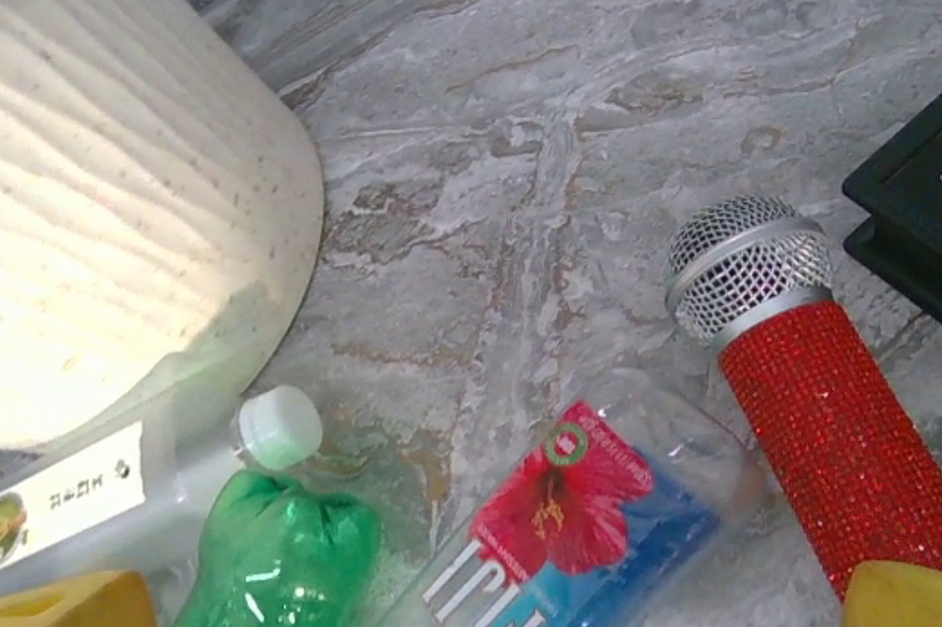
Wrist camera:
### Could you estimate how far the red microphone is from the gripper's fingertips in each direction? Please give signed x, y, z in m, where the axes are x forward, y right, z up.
(0.090, 0.088, 0.011)

